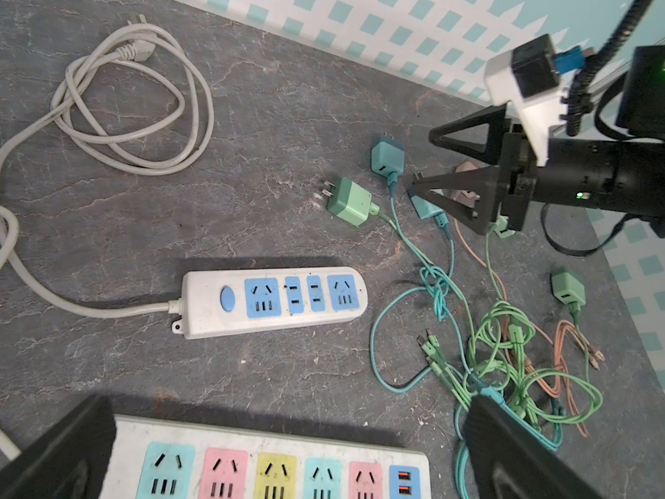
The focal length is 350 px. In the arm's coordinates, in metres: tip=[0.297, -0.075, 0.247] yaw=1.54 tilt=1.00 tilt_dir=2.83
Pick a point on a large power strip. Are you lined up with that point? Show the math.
Large power strip: at (215, 485)
Going straight down, the gripper lands at: (165, 415)
Gap right in the image ≈ 0.037 m
Gap up in the image ≈ -0.042 m
Image right, in the arm's axes = (cos(yaw), sin(yaw)) = (cos(1.54), sin(1.54)) = (0.031, 1.000)
Image up, in the arm's axes = (-sin(yaw), cos(yaw)) = (-1.000, 0.031)
Move = gap right · image right + gap up · image up = 0.037 · (0.031, 1.000) + (-0.042) · (-1.000, 0.031) = (0.043, 0.036) m
New position = tip + move = (0.297, -0.075) + (0.043, 0.036) = (0.340, -0.039) m
Length of the move = √(0.043² + 0.036²) = 0.056 m
Lined up (within 0.02 m)? 0.056 ≥ 0.02, so no
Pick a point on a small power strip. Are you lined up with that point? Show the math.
Small power strip: at (233, 302)
Going straight down, the gripper lands at: (165, 415)
Gap right in the image ≈ 0.042 m
Gap up in the image ≈ 0.083 m
Image right, in the arm's axes = (cos(yaw), sin(yaw)) = (cos(1.54), sin(1.54)) = (0.031, 1.000)
Image up, in the arm's axes = (-sin(yaw), cos(yaw)) = (-1.000, 0.031)
Move = gap right · image right + gap up · image up = 0.042 · (0.031, 1.000) + 0.083 · (-1.000, 0.031) = (-0.082, 0.045) m
New position = tip + move = (0.297, -0.075) + (-0.082, 0.045) = (0.215, -0.030) m
Length of the move = √((-0.082)² + 0.045²) = 0.094 m
Lined up (within 0.02 m)? 0.094 ≥ 0.02, so no
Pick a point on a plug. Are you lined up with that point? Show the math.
Plug: at (387, 150)
Going straight down, the gripper lands at: (165, 415)
Gap right in the image ≈ 0.249 m
Gap up in the image ≈ 0.301 m
Image right, in the arm's axes = (cos(yaw), sin(yaw)) = (cos(1.54), sin(1.54)) = (0.031, 1.000)
Image up, in the arm's axes = (-sin(yaw), cos(yaw)) = (-1.000, 0.031)
Move = gap right · image right + gap up · image up = 0.249 · (0.031, 1.000) + 0.301 · (-1.000, 0.031) = (-0.293, 0.258) m
New position = tip + move = (0.297, -0.075) + (-0.293, 0.258) = (0.004, 0.183) m
Length of the move = √((-0.293)² + 0.258²) = 0.390 m
Lined up (within 0.02 m)? 0.390 ≥ 0.02, so no
